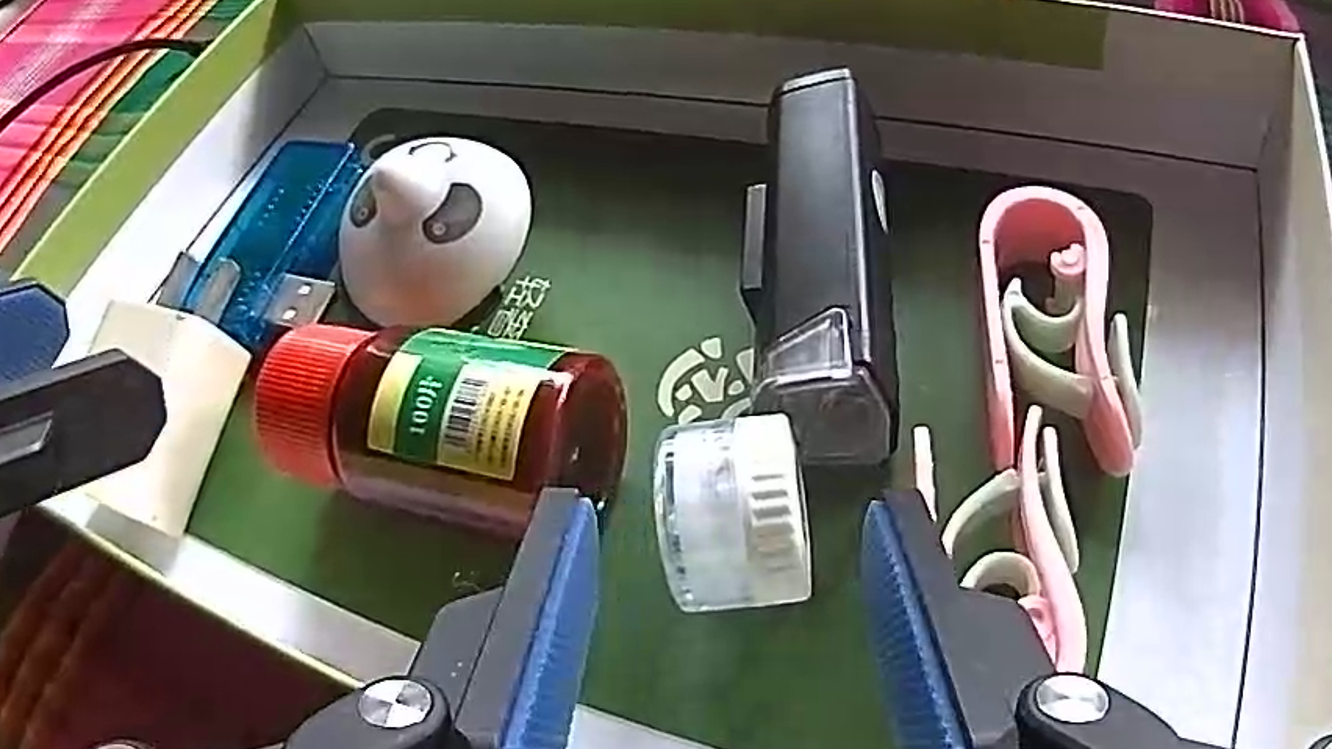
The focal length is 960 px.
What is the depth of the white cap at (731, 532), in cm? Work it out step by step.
Actual size ≈ 2.6 cm
Edges: (717, 422), (742, 608)
Apparent size = sqrt((742 - 717)^2 + (608 - 422)^2) = 188 px
Depth = focal length * actual size / apparent size = 960 * 2.6 / 188 = 13.3 cm
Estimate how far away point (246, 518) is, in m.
0.16
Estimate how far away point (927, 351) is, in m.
0.16
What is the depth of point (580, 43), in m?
0.21
